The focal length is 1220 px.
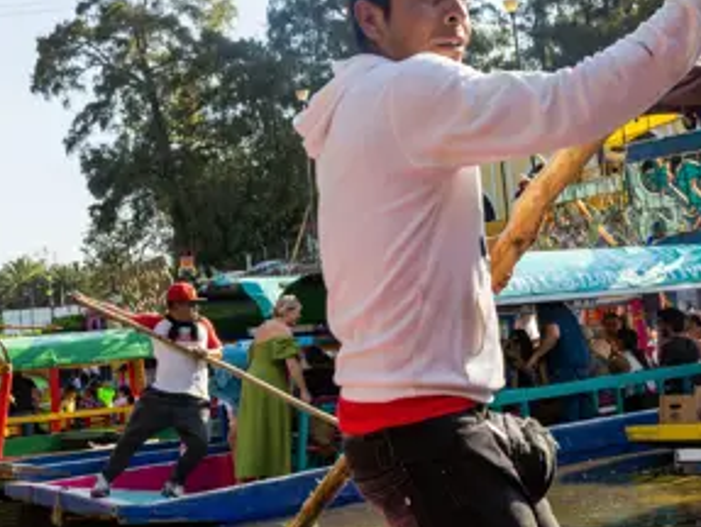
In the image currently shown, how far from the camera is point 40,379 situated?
27.6m

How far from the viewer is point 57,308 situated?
5180cm

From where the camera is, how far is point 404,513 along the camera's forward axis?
2030mm

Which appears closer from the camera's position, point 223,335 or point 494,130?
point 494,130

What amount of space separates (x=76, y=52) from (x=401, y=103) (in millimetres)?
35505

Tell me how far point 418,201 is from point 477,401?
346 millimetres

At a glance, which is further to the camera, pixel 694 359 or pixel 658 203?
pixel 658 203

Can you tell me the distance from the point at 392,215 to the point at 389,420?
1.12ft

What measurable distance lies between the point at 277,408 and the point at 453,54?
743cm

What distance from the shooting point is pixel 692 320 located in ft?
41.5

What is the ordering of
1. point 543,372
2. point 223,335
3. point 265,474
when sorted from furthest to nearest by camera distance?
point 223,335
point 543,372
point 265,474

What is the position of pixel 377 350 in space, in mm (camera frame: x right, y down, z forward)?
(43, 145, 2035)

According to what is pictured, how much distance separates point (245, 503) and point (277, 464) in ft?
1.79

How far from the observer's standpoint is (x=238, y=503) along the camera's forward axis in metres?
9.04

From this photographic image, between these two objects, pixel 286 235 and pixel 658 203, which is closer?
pixel 658 203

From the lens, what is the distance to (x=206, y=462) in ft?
33.3

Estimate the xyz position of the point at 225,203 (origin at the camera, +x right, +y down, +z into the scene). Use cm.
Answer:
(-355, -170, 3436)

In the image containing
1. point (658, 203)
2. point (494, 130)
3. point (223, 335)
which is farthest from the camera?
point (658, 203)

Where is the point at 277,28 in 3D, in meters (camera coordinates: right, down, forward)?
(-2.18, -6.92, 35.80)

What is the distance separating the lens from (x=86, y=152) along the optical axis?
1428 inches

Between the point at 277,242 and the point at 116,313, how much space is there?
27527 millimetres

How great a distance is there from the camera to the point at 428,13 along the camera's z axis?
2.15 metres

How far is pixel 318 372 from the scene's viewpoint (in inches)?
428
